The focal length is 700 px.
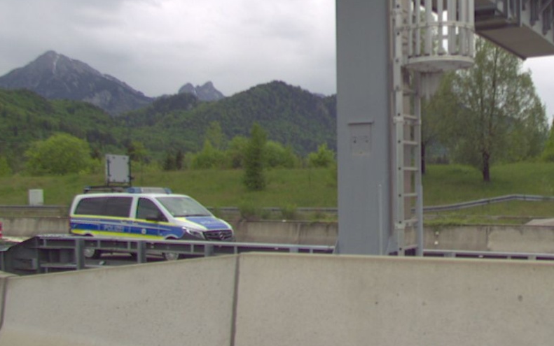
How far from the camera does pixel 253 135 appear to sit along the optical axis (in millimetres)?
57605

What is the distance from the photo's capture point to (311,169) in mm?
66531

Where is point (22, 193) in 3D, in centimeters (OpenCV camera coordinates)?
(-2375, 194, 7124)

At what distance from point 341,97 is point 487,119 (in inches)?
1593

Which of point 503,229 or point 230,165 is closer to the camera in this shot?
point 503,229

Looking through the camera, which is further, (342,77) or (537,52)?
(537,52)

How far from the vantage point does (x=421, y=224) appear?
7628 mm

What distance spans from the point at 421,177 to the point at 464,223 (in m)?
14.9

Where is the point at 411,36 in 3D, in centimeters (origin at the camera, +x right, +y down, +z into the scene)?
(136, -134, 695)

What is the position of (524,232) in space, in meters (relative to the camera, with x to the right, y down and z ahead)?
(7.54, 1.74, 20.37)

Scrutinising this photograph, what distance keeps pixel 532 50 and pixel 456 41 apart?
11.8 m

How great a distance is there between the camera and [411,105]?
7593 mm

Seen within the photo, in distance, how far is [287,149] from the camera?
75.6 metres

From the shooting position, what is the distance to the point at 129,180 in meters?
21.6

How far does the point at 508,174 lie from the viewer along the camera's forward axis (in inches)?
2077

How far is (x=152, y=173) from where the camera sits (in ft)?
261

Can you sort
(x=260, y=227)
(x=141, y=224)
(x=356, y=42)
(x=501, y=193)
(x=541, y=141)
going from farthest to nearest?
(x=541, y=141)
(x=501, y=193)
(x=260, y=227)
(x=141, y=224)
(x=356, y=42)

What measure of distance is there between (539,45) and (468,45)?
1119cm

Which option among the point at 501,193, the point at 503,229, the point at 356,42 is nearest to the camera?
the point at 356,42

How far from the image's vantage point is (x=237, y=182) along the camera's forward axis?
6322 centimetres

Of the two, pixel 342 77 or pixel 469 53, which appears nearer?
pixel 469 53

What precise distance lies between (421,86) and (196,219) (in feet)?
40.7

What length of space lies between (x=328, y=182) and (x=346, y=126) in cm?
4899
